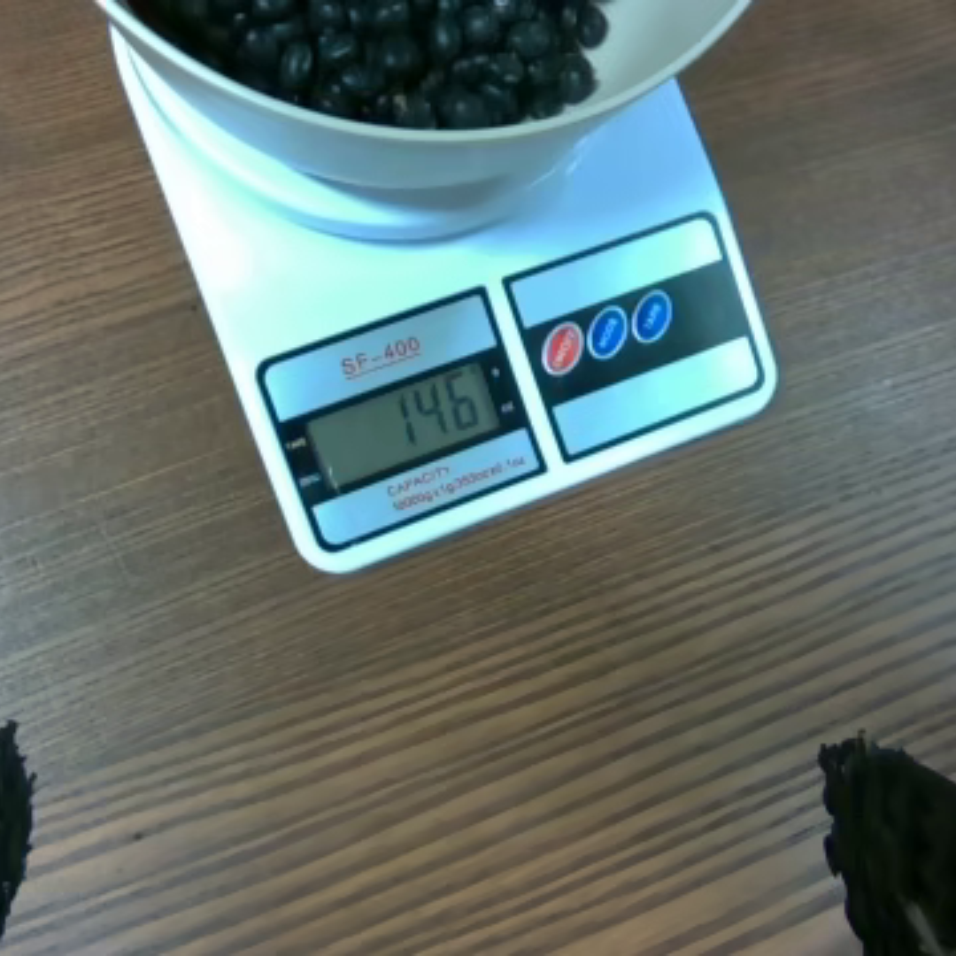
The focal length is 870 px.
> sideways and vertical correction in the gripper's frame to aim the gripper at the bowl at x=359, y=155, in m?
0.017 metres to the left and 0.055 metres up
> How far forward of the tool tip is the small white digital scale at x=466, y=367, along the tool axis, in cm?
16.0 centimetres
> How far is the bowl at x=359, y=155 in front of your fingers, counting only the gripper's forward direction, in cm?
11.3 centimetres
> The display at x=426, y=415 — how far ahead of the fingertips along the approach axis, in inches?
6.0 inches
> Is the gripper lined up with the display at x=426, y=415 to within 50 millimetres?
yes
